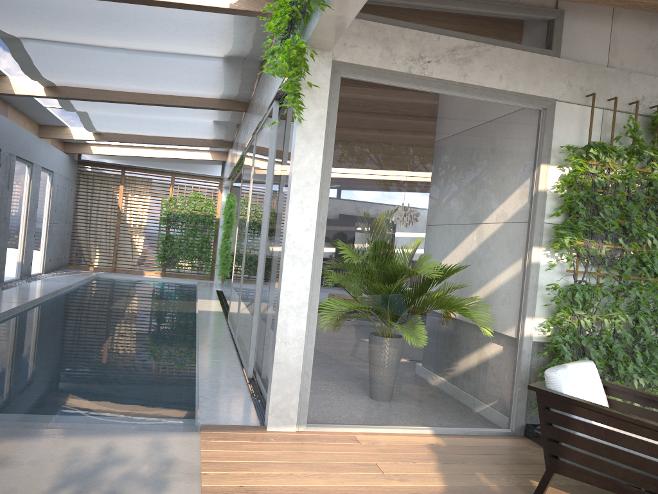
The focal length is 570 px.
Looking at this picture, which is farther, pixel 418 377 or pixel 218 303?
pixel 218 303

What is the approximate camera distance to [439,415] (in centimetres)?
436

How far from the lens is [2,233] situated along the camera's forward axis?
1050 centimetres

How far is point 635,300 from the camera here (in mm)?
4551

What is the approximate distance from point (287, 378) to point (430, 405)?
1142 millimetres

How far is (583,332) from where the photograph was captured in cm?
443

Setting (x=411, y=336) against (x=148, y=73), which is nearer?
(x=411, y=336)

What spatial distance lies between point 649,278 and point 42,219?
12.9 m

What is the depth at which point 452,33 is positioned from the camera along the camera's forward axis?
4.27 m

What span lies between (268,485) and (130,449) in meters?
0.94

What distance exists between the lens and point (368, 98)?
417cm

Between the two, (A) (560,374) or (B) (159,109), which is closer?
(A) (560,374)

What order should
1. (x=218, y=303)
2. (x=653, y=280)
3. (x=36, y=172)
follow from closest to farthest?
(x=653, y=280), (x=218, y=303), (x=36, y=172)

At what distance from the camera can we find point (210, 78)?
798 centimetres

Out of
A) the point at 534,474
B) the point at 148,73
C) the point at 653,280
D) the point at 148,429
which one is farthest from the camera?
the point at 148,73

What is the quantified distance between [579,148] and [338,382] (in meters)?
2.63

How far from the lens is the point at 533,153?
177 inches

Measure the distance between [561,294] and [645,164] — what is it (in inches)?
51.3

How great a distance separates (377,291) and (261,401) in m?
1.45

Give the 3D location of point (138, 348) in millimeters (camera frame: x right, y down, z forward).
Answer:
(-2256, 1198, 6748)

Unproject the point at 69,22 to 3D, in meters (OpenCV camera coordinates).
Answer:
(-2.66, -2.29, 5.83)

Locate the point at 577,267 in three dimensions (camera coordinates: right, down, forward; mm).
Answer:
(1934, 162, 4425)

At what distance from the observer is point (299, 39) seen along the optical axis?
379cm
